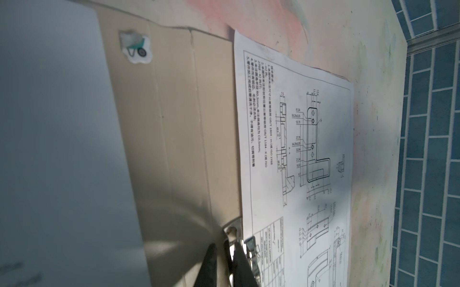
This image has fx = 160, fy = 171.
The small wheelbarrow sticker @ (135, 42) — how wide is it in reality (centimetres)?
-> 1.1 centimetres
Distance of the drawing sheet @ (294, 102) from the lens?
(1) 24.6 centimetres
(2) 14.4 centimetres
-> 2
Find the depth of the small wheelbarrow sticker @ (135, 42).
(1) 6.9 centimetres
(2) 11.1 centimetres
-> 1
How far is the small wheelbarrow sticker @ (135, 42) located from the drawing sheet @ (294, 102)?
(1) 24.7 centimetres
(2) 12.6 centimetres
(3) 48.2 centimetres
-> 2
